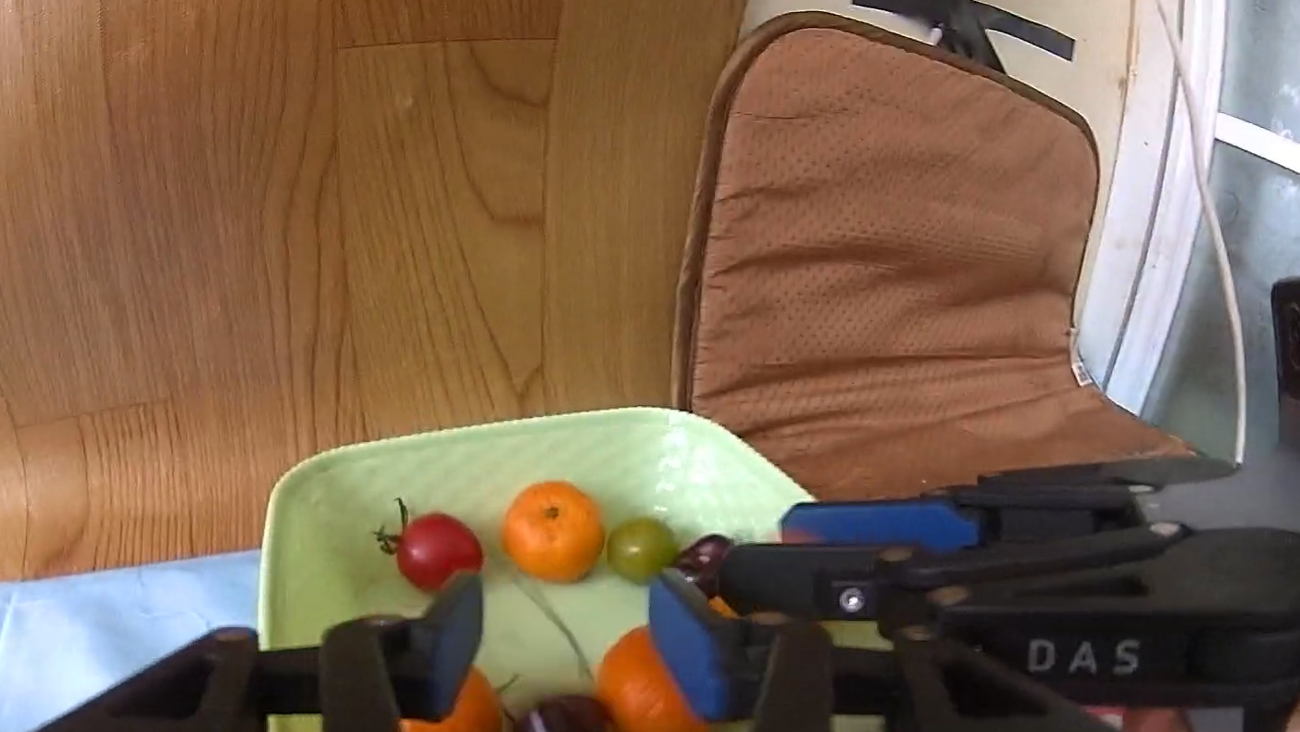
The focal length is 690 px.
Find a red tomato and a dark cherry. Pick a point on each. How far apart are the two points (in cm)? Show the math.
Red tomato: pixel (437, 550), depth ≈ 24.2 cm
Dark cherry: pixel (557, 726), depth ≈ 17.2 cm
Gap across the image ≈ 5.7 cm
Depth gap = 24.2 - 17.2 = 7.0 cm
Straight-line distance = √(gap across the image² + depth gap²) = √(5.7² + 7.0²) = 9.0 cm
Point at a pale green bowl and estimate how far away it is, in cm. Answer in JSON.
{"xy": [301, 532], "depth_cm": 21.9}
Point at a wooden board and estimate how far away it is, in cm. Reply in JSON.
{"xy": [236, 161], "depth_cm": 23.2}
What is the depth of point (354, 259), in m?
0.279
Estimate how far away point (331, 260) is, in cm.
27.5
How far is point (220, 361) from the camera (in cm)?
27.7
